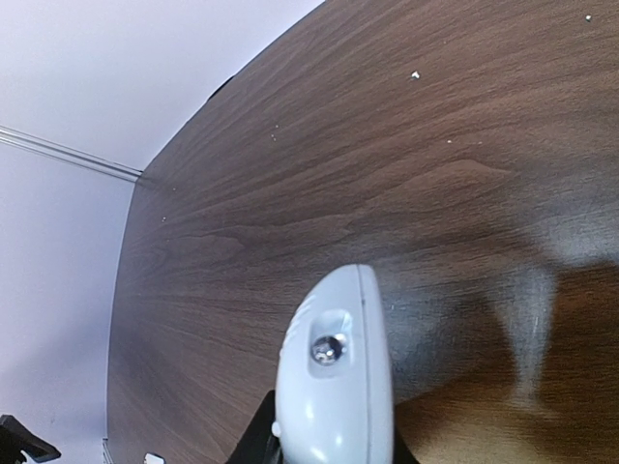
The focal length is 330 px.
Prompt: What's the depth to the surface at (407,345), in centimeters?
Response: 14.0 cm

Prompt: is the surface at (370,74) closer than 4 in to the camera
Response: no

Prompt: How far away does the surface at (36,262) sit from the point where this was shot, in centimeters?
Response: 58.9 cm

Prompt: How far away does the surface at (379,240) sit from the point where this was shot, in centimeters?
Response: 16.6 cm

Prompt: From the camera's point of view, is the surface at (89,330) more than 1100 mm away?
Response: no

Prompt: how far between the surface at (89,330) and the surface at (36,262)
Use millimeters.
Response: 212 mm

